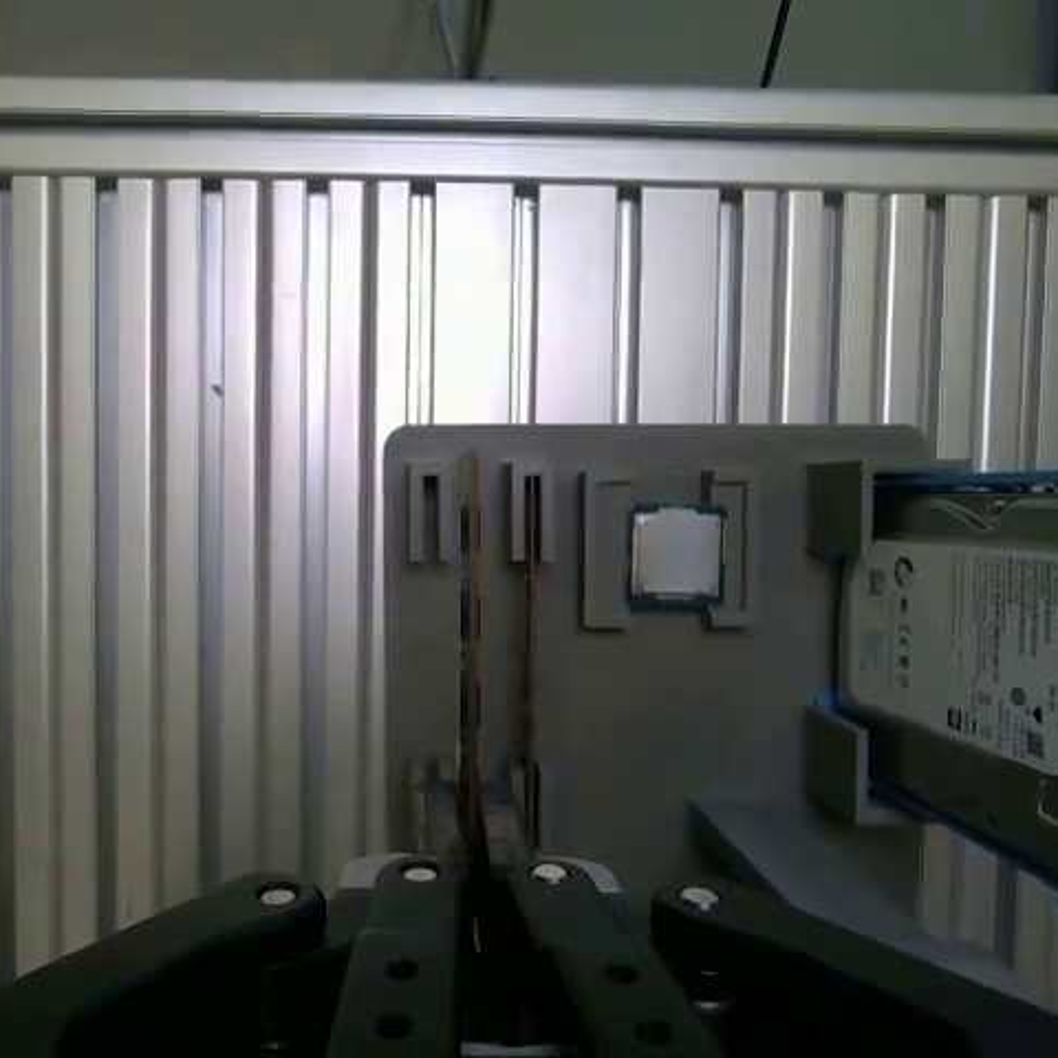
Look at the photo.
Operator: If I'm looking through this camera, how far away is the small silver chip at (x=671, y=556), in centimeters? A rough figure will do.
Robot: 31 centimeters, roughly.
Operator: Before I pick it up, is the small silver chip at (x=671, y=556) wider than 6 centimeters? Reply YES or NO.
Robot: NO
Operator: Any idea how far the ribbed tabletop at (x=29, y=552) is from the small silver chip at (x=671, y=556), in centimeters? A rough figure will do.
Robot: Approximately 24 centimeters.
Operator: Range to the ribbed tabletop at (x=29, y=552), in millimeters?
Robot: Depth: 331 millimeters.
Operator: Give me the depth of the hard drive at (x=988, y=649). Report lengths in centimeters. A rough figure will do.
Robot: Roughly 24 centimeters.
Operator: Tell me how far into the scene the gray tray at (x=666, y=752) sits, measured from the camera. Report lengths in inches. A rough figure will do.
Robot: The gray tray at (x=666, y=752) sits about 13 inches away.
